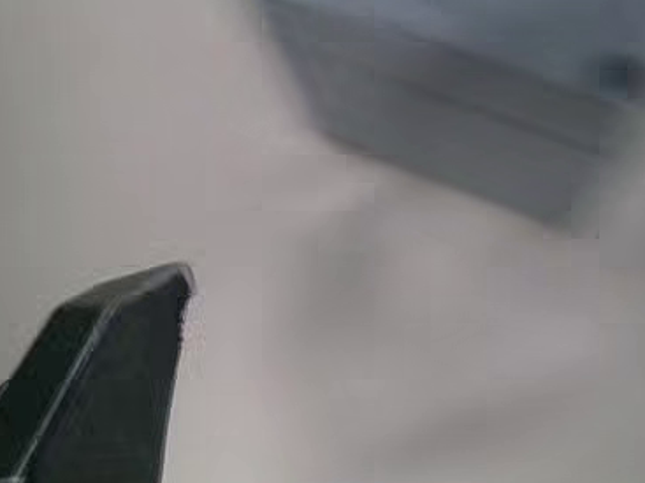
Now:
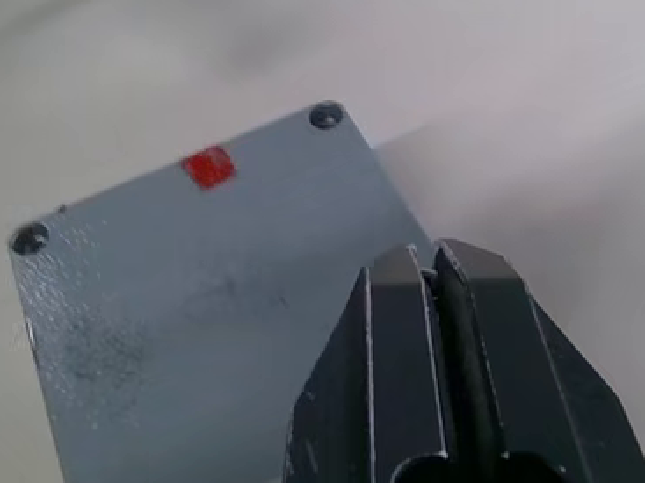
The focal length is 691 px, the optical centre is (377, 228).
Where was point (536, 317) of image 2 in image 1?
on the gripper
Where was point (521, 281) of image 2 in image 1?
on the gripper
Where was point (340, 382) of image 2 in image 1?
on the gripper
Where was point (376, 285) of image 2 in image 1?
on the gripper
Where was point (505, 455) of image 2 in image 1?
on the gripper
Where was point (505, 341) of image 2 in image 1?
on the gripper
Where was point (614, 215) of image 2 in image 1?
out of view
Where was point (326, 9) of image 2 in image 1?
out of view
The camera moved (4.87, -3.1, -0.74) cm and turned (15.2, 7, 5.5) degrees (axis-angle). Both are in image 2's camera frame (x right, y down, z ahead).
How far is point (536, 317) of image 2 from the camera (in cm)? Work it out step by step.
In image 1: it moves with the camera, so can't triangulate
Depth ≈ 7.4 cm
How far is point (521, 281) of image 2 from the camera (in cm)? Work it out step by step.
In image 1: it moves with the camera, so can't triangulate
Depth ≈ 8.0 cm
